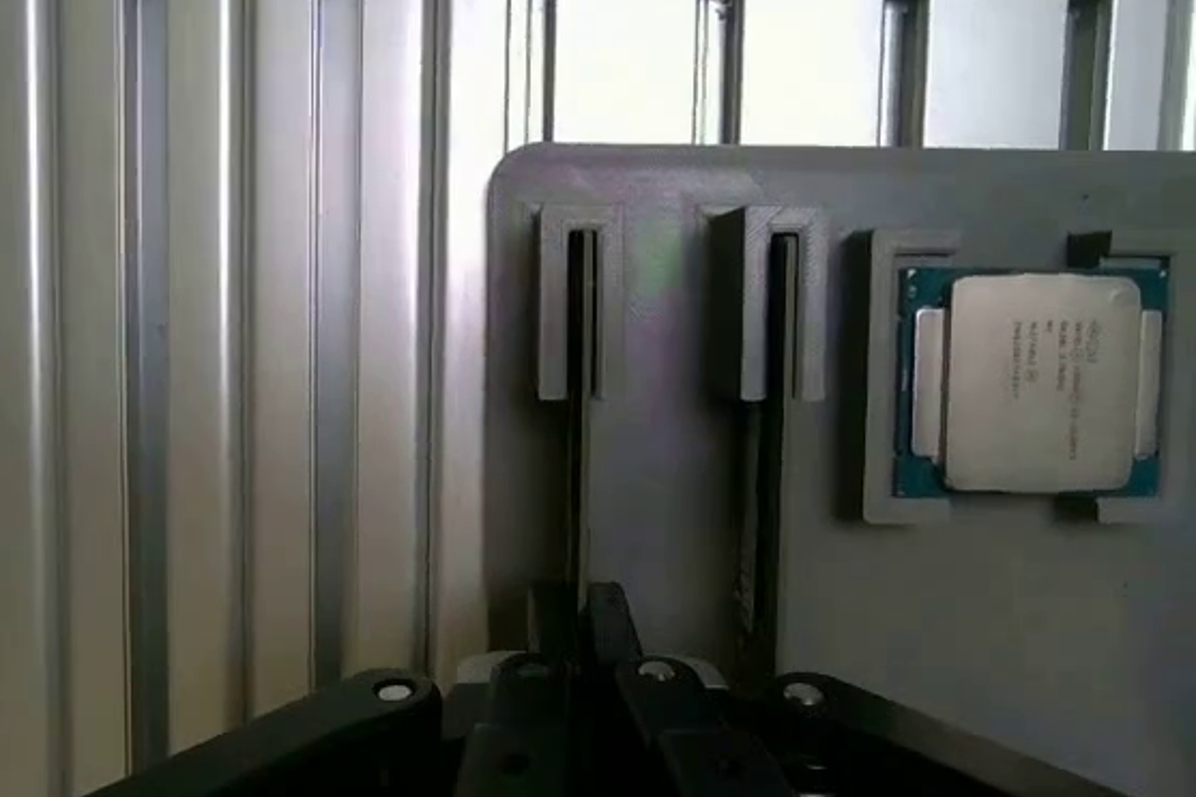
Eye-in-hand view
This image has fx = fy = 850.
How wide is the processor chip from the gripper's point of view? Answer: 1.5 inches
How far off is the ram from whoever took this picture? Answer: 6.6 inches
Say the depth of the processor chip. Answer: 6.3 inches
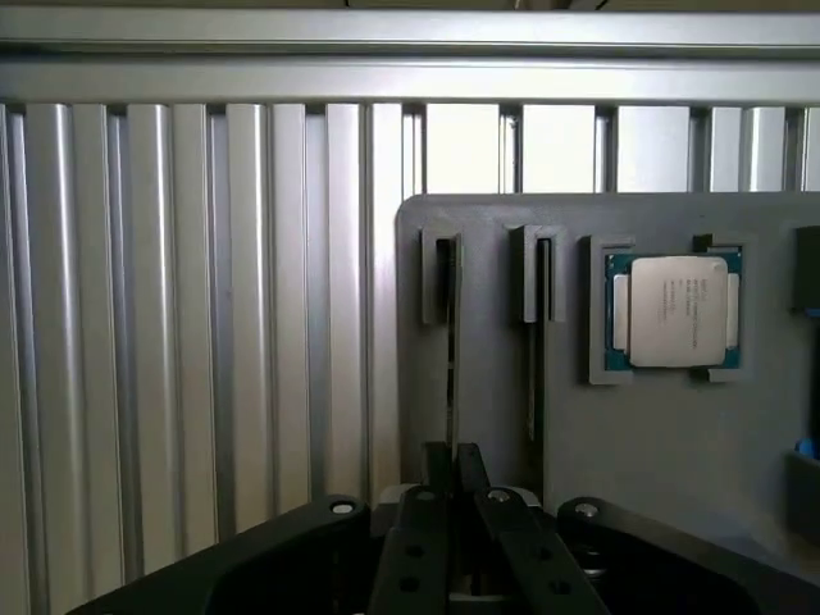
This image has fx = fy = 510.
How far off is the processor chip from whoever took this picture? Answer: 7.4 inches
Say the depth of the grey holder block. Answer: 8.1 inches
